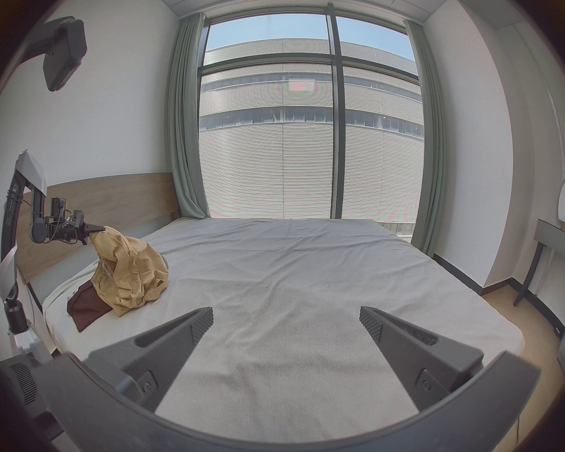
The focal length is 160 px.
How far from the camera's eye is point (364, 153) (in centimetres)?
129.1

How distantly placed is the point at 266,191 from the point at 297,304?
1241 mm

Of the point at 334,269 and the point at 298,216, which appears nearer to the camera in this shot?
the point at 334,269

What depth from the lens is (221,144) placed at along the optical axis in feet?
4.583

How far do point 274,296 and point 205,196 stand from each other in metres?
1.324

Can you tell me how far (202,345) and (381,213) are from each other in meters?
1.697

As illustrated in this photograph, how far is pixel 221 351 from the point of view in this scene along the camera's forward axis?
0.297 m

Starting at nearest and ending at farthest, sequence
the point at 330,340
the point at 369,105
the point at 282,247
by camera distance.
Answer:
the point at 330,340 → the point at 282,247 → the point at 369,105

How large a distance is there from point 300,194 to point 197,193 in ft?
3.340

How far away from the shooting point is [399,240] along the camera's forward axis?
2.949 feet

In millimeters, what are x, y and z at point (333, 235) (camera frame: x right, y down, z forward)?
(336, 62, 1019)

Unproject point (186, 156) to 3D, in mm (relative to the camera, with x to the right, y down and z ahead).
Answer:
(-920, -660, 1306)

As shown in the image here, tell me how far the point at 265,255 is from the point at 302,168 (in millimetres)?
1034

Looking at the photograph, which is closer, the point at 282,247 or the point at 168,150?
the point at 282,247

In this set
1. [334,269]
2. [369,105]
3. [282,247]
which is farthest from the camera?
[369,105]

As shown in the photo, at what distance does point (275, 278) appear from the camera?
1.897ft

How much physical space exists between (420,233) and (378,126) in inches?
44.60

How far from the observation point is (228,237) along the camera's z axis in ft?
3.287

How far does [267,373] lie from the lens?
249 mm

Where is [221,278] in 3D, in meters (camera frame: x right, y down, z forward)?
(-0.240, 0.203, 0.580)

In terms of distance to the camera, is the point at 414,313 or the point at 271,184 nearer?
the point at 414,313

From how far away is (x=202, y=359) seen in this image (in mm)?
269

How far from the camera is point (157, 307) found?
40.2cm
